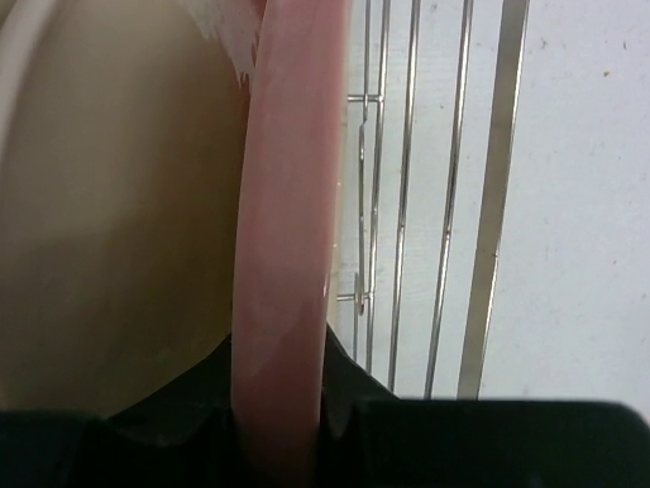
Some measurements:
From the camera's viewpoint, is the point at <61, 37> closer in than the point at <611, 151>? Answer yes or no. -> Yes
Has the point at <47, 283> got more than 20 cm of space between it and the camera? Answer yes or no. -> No
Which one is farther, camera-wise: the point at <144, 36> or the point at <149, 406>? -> The point at <144, 36>
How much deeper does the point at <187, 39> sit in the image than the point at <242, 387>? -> 6.4 cm
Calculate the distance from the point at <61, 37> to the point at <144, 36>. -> 2.6 cm
